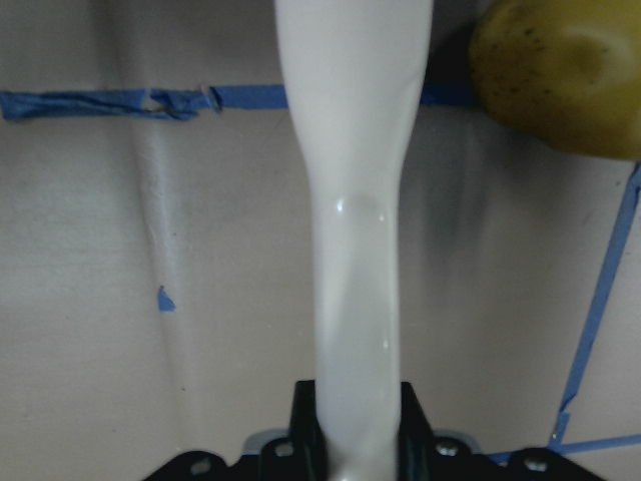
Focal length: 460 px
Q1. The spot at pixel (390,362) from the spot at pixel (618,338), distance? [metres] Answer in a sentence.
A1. I get 0.224 m.

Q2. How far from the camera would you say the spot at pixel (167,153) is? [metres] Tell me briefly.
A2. 0.199 m.

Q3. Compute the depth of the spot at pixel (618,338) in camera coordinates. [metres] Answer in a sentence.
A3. It's about 0.281 m away.

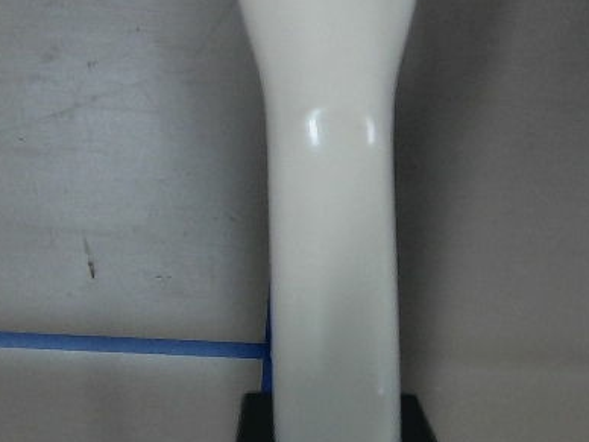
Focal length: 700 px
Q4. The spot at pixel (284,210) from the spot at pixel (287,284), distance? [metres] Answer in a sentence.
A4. I get 0.015 m.

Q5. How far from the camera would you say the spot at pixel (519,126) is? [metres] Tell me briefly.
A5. 0.361 m.

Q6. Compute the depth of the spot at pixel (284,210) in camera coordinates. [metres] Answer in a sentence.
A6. It's about 0.141 m away.

